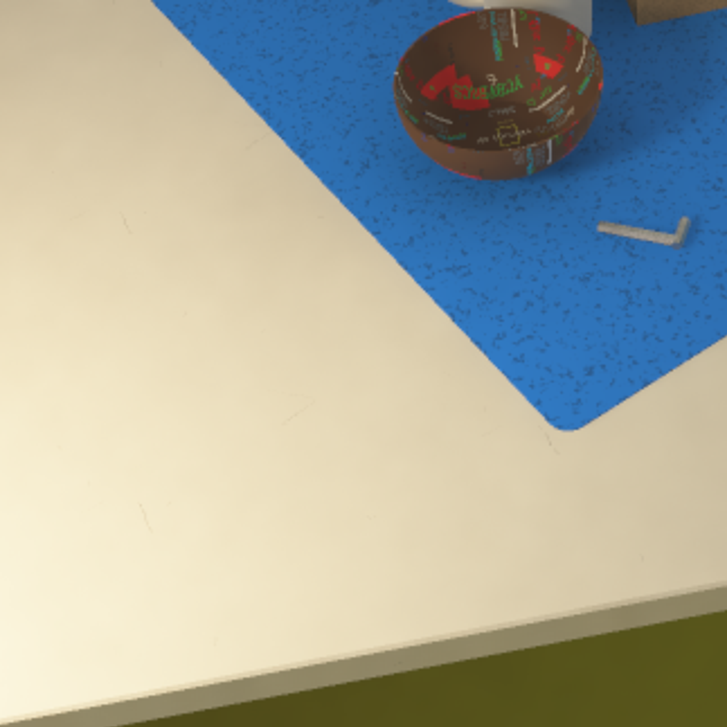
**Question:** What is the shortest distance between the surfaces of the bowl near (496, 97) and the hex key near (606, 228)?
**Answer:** roughly 0.04 meters

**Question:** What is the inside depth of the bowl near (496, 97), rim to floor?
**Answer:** roughly 0.05 meters

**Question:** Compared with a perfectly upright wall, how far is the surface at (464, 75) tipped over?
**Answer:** roughly 39°

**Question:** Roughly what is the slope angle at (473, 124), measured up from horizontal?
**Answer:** roughly 1°

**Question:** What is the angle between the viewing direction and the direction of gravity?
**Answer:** roughly 39°

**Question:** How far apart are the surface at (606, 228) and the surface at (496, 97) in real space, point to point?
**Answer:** roughly 0.13 meters

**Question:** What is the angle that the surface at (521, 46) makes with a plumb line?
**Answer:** roughly 26°

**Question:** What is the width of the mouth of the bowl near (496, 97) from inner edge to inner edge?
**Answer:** roughly 0.12 meters

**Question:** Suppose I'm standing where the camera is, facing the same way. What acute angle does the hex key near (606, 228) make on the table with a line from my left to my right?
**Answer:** roughly 21°

